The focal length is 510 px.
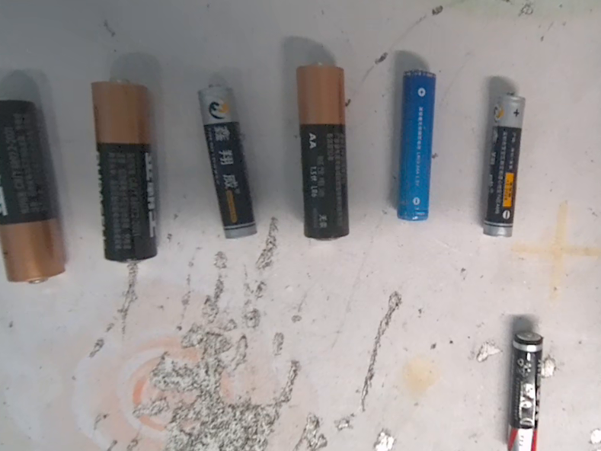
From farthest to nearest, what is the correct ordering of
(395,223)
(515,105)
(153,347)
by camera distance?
(153,347)
(395,223)
(515,105)

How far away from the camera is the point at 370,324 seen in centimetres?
17.5

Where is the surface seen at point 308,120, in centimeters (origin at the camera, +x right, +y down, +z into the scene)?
(0.4, -2.9, 15.5)

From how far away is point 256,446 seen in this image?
0.621ft

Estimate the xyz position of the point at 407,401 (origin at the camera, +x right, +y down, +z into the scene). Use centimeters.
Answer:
(3.8, 5.8, 17.8)

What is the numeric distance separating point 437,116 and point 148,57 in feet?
0.29

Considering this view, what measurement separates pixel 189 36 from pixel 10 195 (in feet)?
0.21

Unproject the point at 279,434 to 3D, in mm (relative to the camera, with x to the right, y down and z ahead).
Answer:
(-5, 68, 187)

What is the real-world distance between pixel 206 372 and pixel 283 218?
0.183ft

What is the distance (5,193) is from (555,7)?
171 mm

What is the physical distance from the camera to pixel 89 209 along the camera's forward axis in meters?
0.18

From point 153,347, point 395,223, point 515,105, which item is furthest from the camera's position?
point 153,347

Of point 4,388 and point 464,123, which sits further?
point 4,388

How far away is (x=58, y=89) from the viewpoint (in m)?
0.18

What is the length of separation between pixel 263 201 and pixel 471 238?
69 millimetres

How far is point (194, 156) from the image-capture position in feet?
0.57

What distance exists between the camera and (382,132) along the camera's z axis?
163 mm

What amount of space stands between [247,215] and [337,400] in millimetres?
68

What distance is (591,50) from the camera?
14.8 centimetres

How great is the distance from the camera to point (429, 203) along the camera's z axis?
0.541 ft

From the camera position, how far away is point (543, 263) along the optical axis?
0.16 metres

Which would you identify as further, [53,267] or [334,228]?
[53,267]

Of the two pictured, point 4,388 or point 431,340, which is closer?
point 431,340
